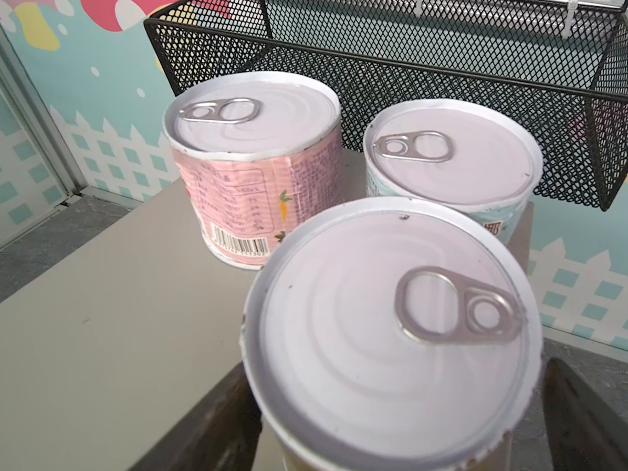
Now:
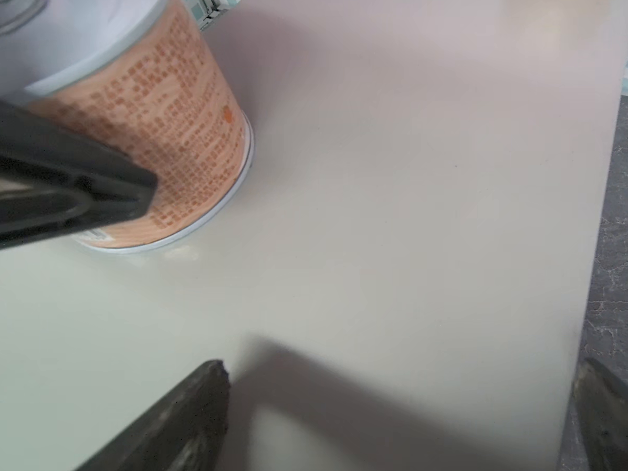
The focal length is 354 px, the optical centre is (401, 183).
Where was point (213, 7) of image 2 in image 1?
[76, 190]
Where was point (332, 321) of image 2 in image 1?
out of view
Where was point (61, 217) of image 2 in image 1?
moved
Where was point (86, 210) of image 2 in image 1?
moved
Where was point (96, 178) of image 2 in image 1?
moved
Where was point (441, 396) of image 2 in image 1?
out of view
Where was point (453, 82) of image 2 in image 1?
out of view
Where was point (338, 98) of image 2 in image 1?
out of view
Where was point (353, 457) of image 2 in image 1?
out of view
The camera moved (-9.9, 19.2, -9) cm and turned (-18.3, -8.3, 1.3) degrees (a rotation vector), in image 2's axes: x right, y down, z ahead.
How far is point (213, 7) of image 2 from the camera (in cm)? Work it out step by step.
Match in image 1: (76, 190)
Lens distortion: small, but non-square pixels can throw off triangulation
Depth ~ 88.6 cm
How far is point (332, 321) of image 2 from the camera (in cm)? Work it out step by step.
Match in image 1: out of view, so can't triangulate
Depth ~ 11.0 cm
